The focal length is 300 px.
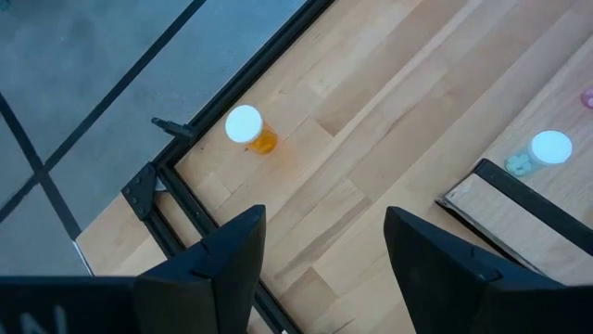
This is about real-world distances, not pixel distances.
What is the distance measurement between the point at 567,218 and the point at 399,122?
18.5 cm

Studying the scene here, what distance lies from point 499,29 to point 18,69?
8.770 feet

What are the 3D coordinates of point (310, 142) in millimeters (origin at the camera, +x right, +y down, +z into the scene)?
(15, -36, 394)

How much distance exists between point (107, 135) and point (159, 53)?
0.536 m

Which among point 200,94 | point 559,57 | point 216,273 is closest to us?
point 216,273

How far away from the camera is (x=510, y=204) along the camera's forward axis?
0.280 meters

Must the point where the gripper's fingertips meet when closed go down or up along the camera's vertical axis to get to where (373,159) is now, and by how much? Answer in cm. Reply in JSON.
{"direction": "up", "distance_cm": 3.2}

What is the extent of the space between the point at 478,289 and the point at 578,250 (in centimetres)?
29.1

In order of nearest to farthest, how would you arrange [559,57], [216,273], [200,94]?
[216,273] < [559,57] < [200,94]

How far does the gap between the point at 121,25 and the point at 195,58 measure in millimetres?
622

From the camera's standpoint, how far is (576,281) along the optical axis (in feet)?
0.834

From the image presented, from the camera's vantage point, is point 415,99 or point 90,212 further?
point 90,212

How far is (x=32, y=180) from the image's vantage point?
171.1 centimetres

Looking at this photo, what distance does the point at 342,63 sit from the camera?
405 mm

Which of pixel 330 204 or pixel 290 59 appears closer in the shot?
pixel 330 204

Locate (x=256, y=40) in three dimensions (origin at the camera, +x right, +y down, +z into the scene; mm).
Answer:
(-215, -644, 1490)

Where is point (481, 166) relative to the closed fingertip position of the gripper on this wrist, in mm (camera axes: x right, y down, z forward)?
(168, -22, 181)

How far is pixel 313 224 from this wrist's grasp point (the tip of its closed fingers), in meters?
0.266

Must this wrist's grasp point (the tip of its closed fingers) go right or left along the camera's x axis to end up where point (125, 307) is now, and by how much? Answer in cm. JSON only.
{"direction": "left", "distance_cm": 3.0}

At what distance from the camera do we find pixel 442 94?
0.361 m

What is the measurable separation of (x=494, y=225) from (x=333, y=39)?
0.303 m

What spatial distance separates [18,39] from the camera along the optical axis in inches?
79.19

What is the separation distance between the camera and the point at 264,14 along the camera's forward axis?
59.39 inches

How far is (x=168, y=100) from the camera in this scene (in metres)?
1.557

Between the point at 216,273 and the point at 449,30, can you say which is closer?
the point at 216,273

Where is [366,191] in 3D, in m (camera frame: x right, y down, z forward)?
(0.081, 0.026, 0.362)

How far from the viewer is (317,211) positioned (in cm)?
37.3
